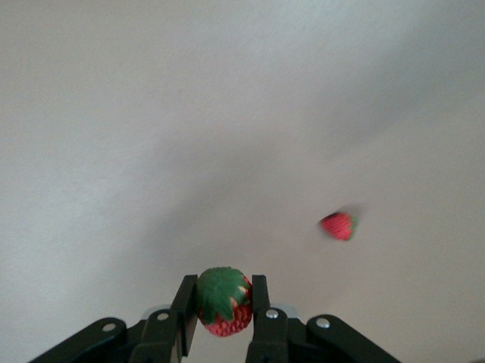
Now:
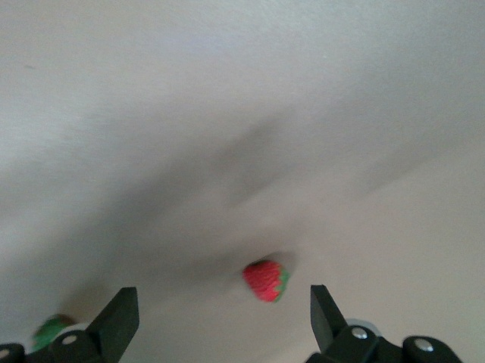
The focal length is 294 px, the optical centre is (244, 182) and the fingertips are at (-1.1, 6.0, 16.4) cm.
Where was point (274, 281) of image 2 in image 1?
[346, 225]
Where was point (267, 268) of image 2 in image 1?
[339, 218]
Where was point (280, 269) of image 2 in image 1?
[349, 217]
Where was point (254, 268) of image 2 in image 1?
[329, 218]
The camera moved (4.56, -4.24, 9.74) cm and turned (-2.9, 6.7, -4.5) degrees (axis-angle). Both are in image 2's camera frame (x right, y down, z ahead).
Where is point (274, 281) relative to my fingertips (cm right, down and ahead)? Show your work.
In image 1: (346, 225)
Lens distortion: small
Without the rotation = (346, 225) rotated by (2.9, -6.7, 4.5) degrees = (305, 215)
Shift in y = 215 − 281 = -66 px
Pixels from centre = 215 − 182 = 33 px
Depth = (focal length × move down − pixels from centre × move ahead) / shift = (294 × (-4.24) − 33 × 9.74) / (-66) = (-1246.56 − 321.42) / (-66) = -1567.98 / (-66) = 23.8 cm
Right of the camera = (x − centre x) × depth / focal length = (274 − 244) × 23.8 / 294 = 2.4 cm
Down from the camera = (y − centre y) × depth / focal length = (281 − 182) × 23.8 / 294 = 8.0 cm
From the fingertips = (right, down, depth) − fingertips = (2.4, 8.0, 23.8) − (-1.1, 6.0, 16.4) = (3.5, 2.0, 7.4) cm
Between the fingers? no
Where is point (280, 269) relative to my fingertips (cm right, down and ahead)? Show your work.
In image 1: (349, 217)
Lens distortion: small
Without the rotation = (349, 217) rotated by (2.9, -6.7, 4.5) degrees = (309, 208)
Shift in y = 208 − 269 = -61 px
Pixels from centre = 208 − 182 = 26 px
Depth = (focal length × move down − pixels from centre × move ahead) / shift = (294 × (-4.24) − 26 × 9.74) / (-61) = (-1246.56 − 253.24) / (-61) = -1499.8 / (-61) = 24.6 cm
Right of the camera = (x − centre x) × depth / focal length = (280 − 244) × 24.6 / 294 = 3.0 cm
Down from the camera = (y − centre y) × depth / focal length = (269 − 182) × 24.6 / 294 = 7.3 cm
From the fingertips = (right, down, depth) − fingertips = (3.0, 7.3, 24.6) − (-1.1, 6.0, 16.4) = (4.1, 1.3, 8.2) cm
Between the fingers? no
